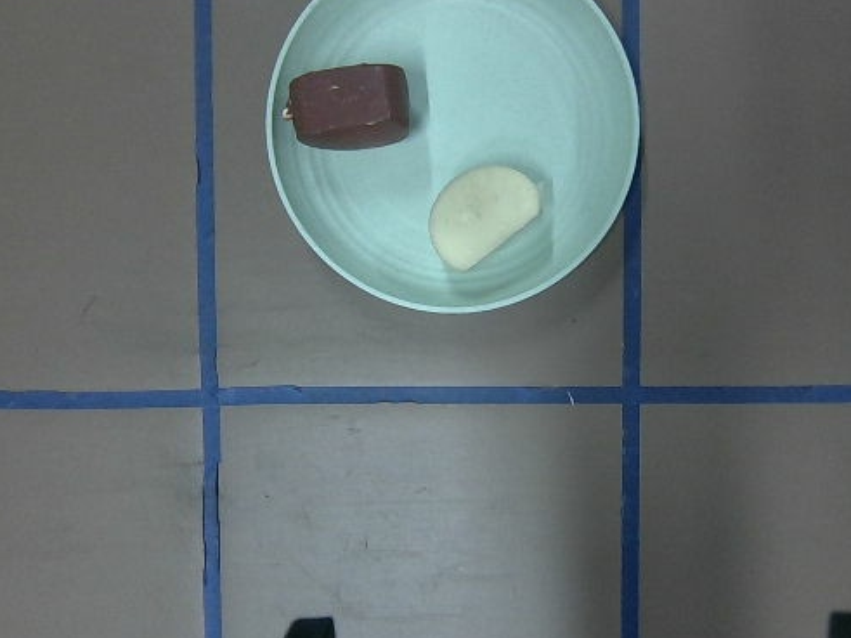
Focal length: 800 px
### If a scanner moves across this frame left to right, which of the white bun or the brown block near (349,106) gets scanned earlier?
the brown block

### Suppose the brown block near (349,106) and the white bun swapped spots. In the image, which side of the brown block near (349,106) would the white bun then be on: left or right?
left

